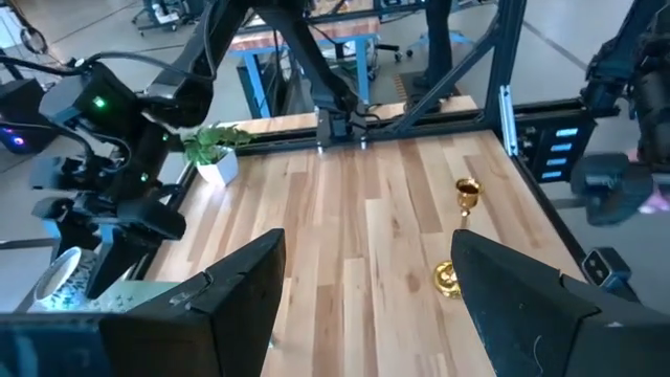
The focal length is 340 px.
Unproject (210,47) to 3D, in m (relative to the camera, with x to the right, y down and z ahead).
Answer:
(-0.169, -0.193, 0.451)

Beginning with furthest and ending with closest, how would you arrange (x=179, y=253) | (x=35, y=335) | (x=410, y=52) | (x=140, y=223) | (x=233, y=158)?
1. (x=410, y=52)
2. (x=233, y=158)
3. (x=179, y=253)
4. (x=140, y=223)
5. (x=35, y=335)

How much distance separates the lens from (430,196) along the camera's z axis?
677mm

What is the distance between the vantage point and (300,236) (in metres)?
0.641

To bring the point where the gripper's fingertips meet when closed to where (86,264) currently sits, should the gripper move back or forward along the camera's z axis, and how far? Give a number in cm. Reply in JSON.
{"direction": "forward", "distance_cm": 22.8}

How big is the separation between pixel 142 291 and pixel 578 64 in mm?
3539

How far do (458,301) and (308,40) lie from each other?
51.2 cm

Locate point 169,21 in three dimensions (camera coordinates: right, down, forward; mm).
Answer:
(-2500, -2535, 4996)

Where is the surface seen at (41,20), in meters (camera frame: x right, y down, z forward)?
(-3.506, -2.032, 3.984)

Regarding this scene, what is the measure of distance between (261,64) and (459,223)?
1.648 m

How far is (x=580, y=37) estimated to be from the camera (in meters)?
3.229

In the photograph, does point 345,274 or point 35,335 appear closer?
point 35,335

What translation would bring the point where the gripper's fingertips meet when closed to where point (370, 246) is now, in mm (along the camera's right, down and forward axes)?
(48, 78, 492)

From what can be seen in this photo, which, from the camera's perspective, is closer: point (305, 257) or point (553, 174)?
point (305, 257)

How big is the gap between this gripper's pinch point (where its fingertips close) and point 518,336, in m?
0.048

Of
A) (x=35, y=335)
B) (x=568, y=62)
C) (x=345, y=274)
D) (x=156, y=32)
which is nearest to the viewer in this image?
(x=35, y=335)

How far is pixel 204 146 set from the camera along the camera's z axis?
71.5 cm

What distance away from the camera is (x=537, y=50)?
3161mm

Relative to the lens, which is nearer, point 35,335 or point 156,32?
point 35,335

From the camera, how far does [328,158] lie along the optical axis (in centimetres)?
82.6

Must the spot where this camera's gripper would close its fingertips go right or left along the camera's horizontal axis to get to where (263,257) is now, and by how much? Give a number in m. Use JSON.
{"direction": "left", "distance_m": 0.029}

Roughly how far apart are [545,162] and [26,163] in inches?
138.76

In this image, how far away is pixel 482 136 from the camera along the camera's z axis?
0.809 meters

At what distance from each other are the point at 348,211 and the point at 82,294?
1.458 feet

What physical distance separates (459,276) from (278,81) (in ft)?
8.322

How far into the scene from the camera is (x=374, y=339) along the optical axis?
0.474m

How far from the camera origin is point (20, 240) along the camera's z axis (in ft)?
6.447
